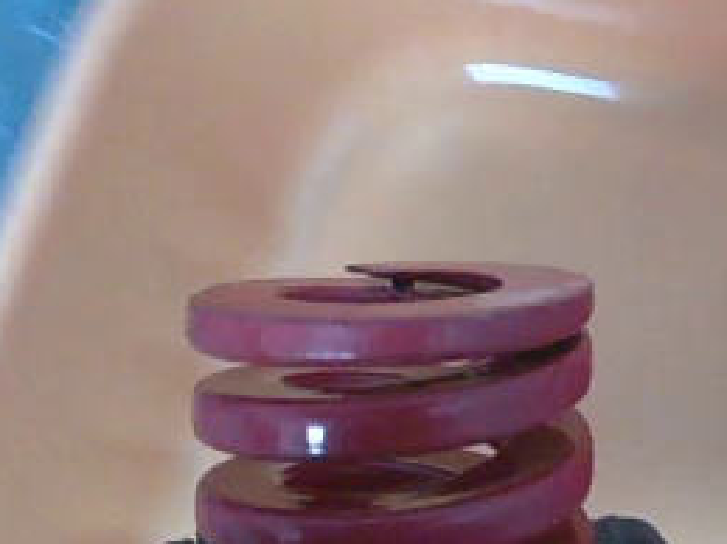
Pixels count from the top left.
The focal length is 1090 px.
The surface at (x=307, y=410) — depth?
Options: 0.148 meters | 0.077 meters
0.077 meters
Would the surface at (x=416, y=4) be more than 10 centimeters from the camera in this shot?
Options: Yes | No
Yes
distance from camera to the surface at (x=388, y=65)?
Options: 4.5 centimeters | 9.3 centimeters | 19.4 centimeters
19.4 centimeters
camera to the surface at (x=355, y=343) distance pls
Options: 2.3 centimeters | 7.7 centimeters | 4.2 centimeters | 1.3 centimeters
7.7 centimeters
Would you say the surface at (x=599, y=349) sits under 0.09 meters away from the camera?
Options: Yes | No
No
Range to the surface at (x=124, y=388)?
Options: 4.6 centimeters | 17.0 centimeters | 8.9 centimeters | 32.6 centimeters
17.0 centimeters
